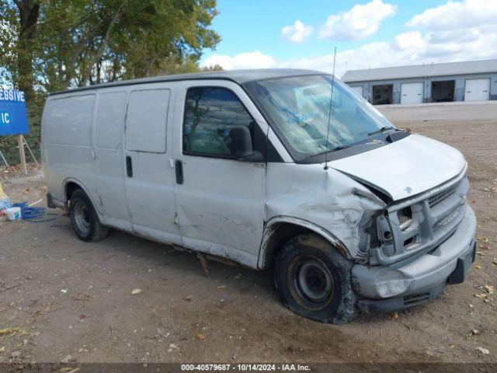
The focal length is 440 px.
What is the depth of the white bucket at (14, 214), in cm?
786.3
